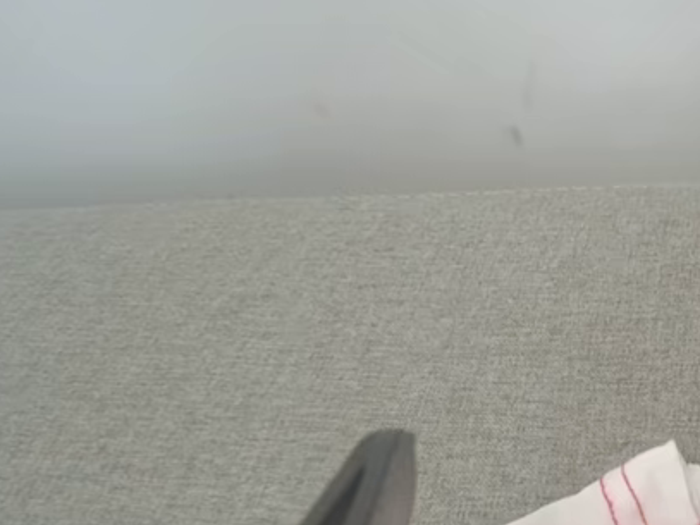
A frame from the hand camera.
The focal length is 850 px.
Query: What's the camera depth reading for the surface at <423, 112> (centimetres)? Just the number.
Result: 44.2
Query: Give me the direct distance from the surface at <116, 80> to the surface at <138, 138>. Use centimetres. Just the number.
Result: 3.8
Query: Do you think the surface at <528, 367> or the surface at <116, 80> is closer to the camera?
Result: surface at <528, 367>
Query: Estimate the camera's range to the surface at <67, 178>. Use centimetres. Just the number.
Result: 57.7
